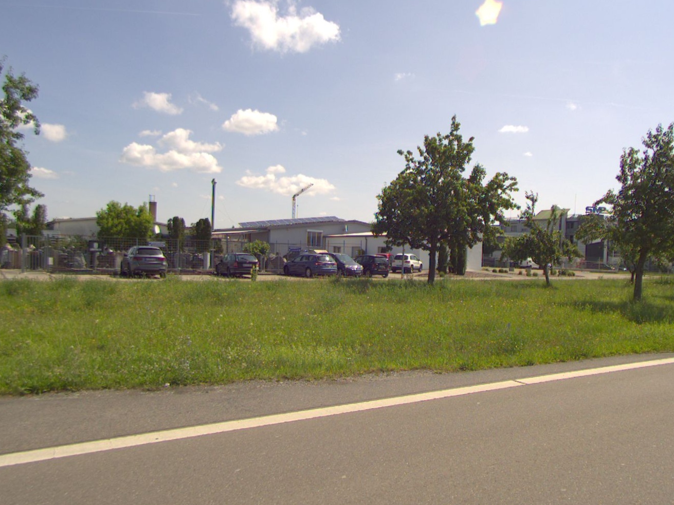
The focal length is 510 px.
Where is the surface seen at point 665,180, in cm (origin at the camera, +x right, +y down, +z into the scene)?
(1066, -226, 1635)

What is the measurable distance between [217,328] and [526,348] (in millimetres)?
5295

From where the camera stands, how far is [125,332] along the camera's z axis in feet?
28.4

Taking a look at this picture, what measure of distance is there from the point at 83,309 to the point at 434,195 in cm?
1333

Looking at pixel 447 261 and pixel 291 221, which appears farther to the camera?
pixel 291 221

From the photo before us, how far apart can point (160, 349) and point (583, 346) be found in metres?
7.14

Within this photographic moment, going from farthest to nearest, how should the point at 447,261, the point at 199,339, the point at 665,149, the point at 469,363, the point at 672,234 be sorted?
1. the point at 447,261
2. the point at 665,149
3. the point at 672,234
4. the point at 199,339
5. the point at 469,363

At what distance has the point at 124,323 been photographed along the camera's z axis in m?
9.23

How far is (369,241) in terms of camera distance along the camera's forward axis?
58.0m

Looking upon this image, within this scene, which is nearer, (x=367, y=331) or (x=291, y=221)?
(x=367, y=331)

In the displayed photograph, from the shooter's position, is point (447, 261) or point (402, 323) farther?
point (447, 261)

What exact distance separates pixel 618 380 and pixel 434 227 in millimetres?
13426

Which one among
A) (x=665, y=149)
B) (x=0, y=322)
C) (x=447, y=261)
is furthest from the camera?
(x=447, y=261)

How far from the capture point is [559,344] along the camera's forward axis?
350 inches

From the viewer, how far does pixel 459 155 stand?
20.1 meters

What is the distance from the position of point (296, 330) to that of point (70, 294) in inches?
257

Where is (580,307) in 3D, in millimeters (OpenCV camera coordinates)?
(7046, 1540, 14500)

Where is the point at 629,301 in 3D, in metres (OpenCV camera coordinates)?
(8.26, 1.33, 14.13)

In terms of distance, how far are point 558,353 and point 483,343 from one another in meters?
1.31

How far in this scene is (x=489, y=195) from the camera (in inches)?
792

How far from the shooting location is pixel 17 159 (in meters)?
12.1

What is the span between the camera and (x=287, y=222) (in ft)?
207

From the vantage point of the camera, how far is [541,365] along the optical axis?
763 centimetres
